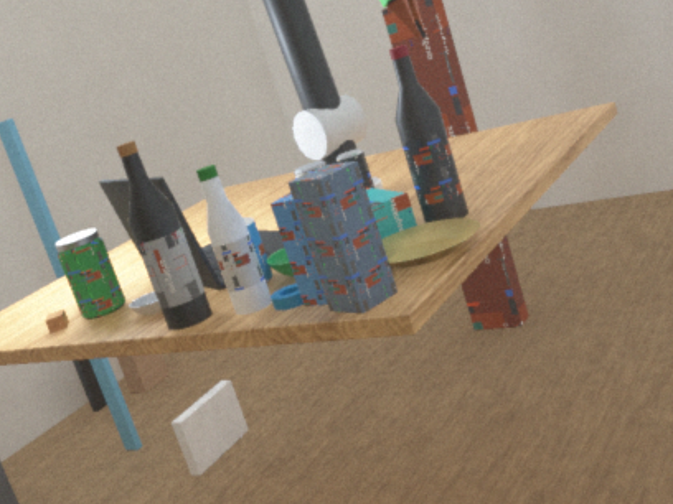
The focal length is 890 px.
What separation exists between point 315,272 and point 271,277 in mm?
247

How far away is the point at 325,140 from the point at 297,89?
127 mm

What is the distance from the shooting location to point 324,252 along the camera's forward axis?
120.6 centimetres

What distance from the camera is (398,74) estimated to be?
4.825ft

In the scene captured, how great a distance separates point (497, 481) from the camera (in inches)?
96.65

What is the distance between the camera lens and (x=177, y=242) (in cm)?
136.4

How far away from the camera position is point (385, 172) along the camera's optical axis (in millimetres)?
2124

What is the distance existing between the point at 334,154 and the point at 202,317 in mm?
572

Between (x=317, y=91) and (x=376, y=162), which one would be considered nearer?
(x=317, y=91)

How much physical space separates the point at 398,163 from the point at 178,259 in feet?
3.038

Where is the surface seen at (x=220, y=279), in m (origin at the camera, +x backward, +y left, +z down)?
(-1.570, 0.207, 0.048)

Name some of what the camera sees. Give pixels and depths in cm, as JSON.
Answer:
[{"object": "jar", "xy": [89, 274], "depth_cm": 159.6}, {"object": "bottle", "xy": [426, 145], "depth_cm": 147.2}, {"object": "plate", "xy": [428, 241], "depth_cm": 142.7}]

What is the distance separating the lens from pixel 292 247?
1.275m

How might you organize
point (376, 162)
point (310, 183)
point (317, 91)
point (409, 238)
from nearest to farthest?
point (310, 183), point (409, 238), point (317, 91), point (376, 162)

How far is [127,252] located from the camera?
7.089 ft

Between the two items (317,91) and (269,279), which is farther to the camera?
(317,91)

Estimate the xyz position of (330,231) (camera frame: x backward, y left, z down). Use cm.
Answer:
(-117.8, 0.8, -2.7)

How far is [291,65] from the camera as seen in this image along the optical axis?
1804 millimetres
